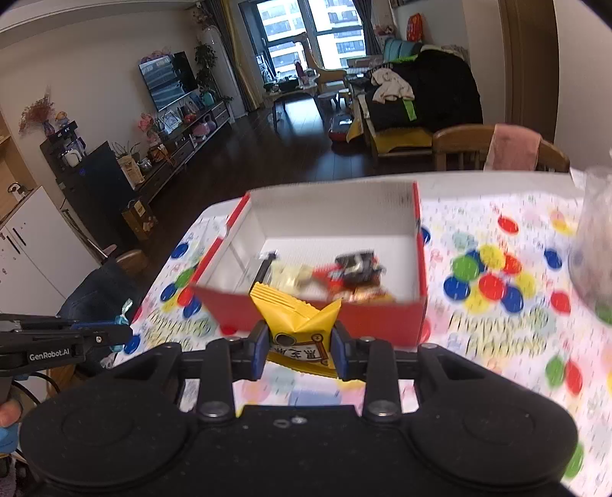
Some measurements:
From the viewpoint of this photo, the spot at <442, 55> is 1.33 metres away.
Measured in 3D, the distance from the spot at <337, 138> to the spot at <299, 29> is 2.93 metres.
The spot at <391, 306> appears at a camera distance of 0.26 metres.
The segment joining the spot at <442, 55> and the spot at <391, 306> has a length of 1.95 metres.
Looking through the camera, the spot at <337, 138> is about 2.48 metres away.
